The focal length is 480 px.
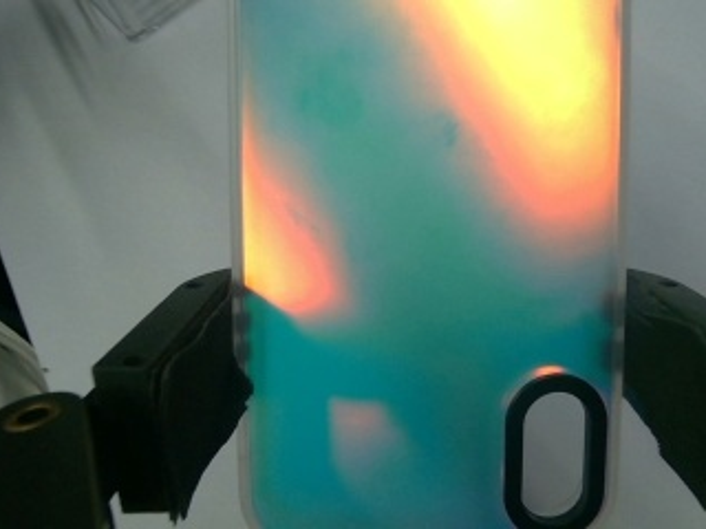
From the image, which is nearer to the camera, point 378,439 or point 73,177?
point 378,439

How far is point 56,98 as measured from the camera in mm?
261

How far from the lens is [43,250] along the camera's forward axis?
0.232 metres

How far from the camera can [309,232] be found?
0.286 feet

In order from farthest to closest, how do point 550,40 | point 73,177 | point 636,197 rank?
1. point 73,177
2. point 636,197
3. point 550,40

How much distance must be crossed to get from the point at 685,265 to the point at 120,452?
167mm

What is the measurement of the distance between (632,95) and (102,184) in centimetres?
23.2

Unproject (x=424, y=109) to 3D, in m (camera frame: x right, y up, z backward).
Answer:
(0.013, 0.028, -0.085)

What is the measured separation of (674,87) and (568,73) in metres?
0.122

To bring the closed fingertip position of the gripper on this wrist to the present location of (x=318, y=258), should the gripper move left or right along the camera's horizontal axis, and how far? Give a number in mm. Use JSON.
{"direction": "left", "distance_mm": 21}

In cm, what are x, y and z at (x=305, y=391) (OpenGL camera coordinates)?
(-0.8, -2.3, -8.8)

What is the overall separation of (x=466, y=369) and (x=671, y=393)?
3.3 centimetres

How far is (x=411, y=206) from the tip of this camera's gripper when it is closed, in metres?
0.031

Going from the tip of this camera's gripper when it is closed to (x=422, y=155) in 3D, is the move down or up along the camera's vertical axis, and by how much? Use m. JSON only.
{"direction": "up", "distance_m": 0.026}

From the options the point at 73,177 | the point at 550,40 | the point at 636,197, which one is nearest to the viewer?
the point at 550,40

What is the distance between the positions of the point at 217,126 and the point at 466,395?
0.183m

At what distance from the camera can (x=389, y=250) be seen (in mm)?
86

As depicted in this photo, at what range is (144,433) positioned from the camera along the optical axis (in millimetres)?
65

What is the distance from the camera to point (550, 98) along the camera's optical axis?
0.275 feet

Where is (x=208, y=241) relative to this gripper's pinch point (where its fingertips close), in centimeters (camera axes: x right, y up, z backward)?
(-7.6, 1.6, -9.5)

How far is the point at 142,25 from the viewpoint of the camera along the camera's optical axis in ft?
0.846

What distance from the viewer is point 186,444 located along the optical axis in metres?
0.070

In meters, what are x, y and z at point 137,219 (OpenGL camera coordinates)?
(-0.096, 0.020, -0.221)

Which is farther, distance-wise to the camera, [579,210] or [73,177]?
[73,177]

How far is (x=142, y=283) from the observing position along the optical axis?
0.689 feet

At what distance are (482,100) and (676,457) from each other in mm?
68
